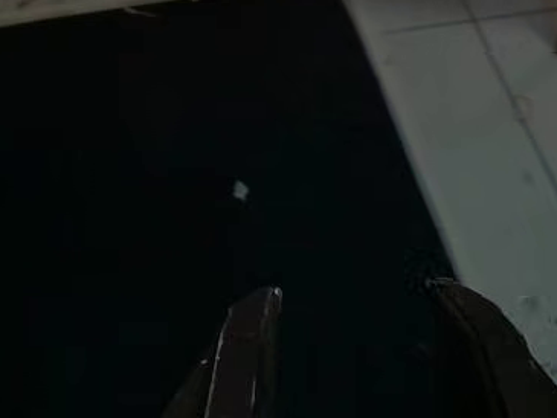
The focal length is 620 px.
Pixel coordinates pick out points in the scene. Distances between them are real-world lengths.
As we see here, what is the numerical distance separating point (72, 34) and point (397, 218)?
530 millimetres

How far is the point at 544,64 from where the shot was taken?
921 millimetres

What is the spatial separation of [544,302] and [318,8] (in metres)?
0.536

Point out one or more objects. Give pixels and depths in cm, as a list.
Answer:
- tiny white scrap (241, 188): 80.2 cm

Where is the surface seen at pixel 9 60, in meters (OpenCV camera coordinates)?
(-0.371, -0.206, 0.882)

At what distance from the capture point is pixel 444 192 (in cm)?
81.7

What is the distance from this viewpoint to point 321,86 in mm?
882

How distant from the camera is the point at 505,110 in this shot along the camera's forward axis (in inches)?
34.67

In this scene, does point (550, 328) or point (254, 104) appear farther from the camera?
point (254, 104)

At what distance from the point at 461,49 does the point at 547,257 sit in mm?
342

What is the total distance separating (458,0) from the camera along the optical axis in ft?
3.191

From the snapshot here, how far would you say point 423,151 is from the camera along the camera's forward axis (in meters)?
0.843

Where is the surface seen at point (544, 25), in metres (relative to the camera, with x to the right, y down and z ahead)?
(0.416, -0.288, 0.958)

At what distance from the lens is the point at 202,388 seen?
3.16 inches

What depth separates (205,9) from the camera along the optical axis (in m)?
0.936

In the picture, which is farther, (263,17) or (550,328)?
(263,17)

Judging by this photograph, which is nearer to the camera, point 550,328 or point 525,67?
point 550,328

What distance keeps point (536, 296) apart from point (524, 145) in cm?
22.2
